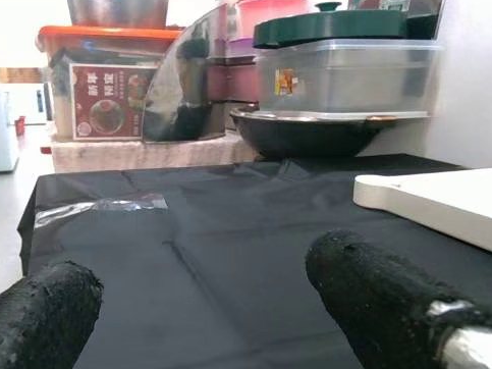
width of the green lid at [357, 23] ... 51 millimetres
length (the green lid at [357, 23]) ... 293 millimetres
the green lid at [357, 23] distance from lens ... 780 millimetres
